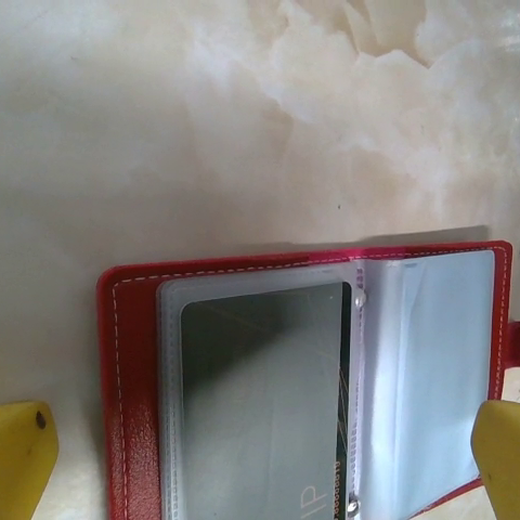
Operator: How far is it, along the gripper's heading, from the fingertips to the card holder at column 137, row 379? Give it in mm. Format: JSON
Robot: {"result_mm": 6}
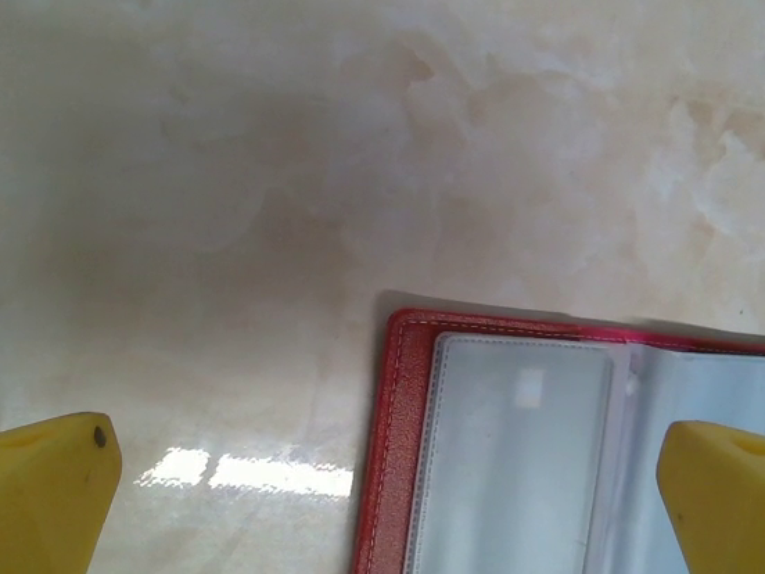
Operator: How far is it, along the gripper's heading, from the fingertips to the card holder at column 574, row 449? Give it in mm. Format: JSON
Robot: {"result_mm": 52}
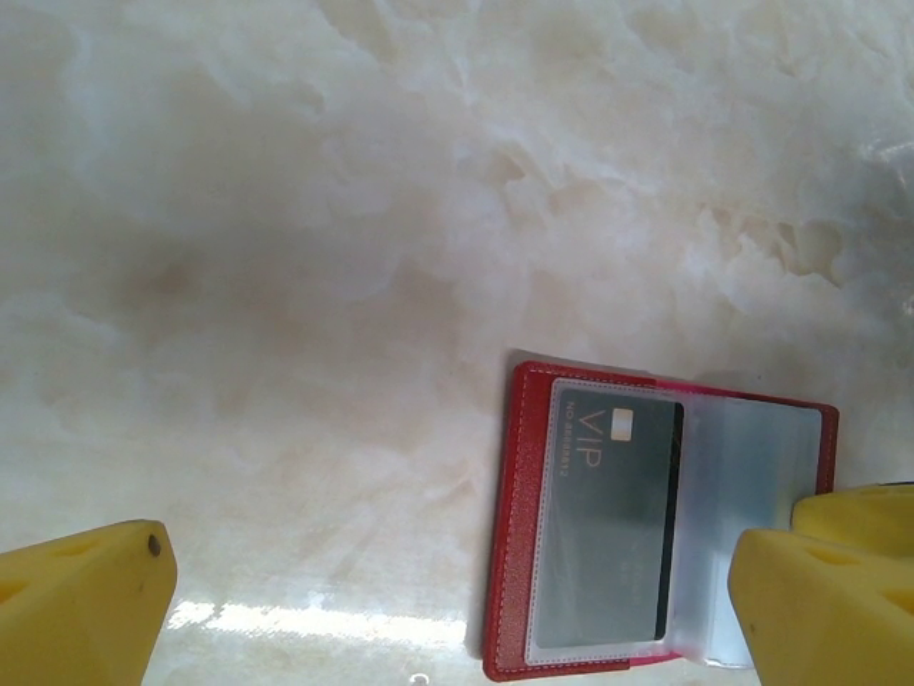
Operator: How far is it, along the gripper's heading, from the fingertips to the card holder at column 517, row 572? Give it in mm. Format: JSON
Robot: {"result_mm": 64}
